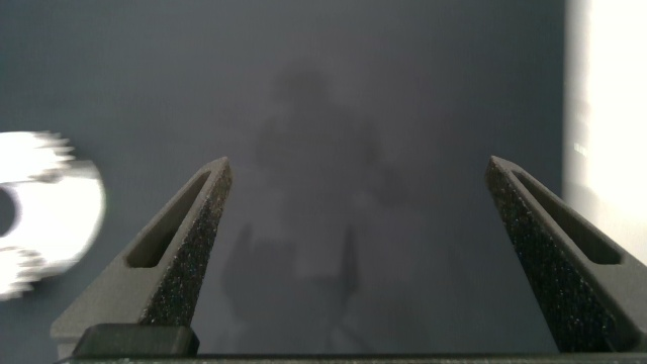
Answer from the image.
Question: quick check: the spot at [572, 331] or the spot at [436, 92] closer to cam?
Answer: the spot at [572, 331]

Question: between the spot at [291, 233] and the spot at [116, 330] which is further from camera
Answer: the spot at [291, 233]

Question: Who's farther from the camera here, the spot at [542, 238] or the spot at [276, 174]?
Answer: the spot at [276, 174]

